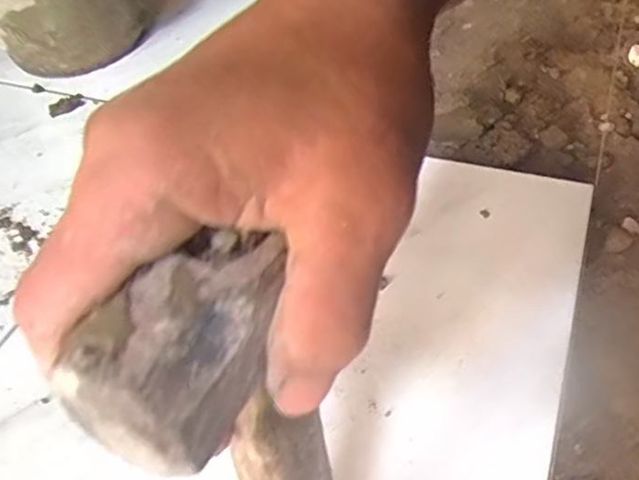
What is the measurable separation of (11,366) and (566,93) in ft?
1.865

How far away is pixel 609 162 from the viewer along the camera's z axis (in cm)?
53.9

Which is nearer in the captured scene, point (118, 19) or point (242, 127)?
point (242, 127)

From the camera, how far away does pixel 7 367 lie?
1.525 ft

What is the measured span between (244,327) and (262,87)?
5.4 cm

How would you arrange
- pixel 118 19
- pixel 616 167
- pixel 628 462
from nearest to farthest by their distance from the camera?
pixel 628 462 → pixel 616 167 → pixel 118 19

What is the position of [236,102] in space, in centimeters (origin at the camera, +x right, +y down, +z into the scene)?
(-1.8, -3.0, 13.3)

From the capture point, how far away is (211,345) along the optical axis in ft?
0.444

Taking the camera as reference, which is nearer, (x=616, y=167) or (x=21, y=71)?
(x=616, y=167)

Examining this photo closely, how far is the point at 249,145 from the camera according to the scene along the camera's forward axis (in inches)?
5.19

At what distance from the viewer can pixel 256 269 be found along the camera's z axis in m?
0.143

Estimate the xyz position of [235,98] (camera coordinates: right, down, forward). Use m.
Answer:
(-0.018, -0.031, 0.134)

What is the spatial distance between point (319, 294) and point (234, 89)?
0.049m

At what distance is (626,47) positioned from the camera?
2.177 ft

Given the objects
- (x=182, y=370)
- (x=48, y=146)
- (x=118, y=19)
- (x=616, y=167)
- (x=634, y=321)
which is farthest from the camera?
(x=118, y=19)

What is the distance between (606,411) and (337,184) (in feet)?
1.154

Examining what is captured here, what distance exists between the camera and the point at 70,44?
0.690 m

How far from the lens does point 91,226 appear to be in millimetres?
133

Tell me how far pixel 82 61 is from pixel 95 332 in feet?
2.151

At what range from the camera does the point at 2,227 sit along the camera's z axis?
57.3cm

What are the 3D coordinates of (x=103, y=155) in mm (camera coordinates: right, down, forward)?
(-46, -18, 133)

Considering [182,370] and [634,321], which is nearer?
[182,370]

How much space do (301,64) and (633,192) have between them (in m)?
0.471
